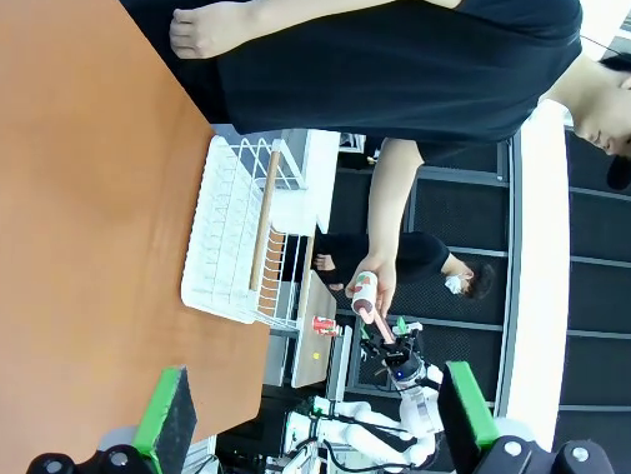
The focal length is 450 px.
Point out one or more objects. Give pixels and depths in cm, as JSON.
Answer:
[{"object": "table", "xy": [38, 194], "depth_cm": 39.4}]

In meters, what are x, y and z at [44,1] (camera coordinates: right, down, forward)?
(-0.268, -0.236, 0.351)

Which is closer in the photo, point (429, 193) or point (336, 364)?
point (336, 364)

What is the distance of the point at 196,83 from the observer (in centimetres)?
77.5

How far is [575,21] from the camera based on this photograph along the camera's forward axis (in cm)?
58.0

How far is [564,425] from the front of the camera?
9.469 ft

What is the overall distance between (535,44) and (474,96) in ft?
0.467

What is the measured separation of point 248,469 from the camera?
1861 mm

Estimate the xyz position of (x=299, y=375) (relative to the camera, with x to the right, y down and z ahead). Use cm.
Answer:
(-7.5, 64.6, 204.6)

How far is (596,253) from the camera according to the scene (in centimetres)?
315.3

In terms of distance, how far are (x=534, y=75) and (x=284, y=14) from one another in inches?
16.47

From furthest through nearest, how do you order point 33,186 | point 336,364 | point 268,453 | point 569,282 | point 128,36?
point 569,282, point 336,364, point 268,453, point 128,36, point 33,186

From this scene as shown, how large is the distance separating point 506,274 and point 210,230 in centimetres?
302.9

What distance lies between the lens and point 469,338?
326.0 cm

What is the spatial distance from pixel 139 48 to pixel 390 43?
37.4cm

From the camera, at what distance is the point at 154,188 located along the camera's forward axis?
624 millimetres

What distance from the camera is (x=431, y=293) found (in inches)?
133.30

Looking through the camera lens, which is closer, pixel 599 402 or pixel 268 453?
pixel 268 453
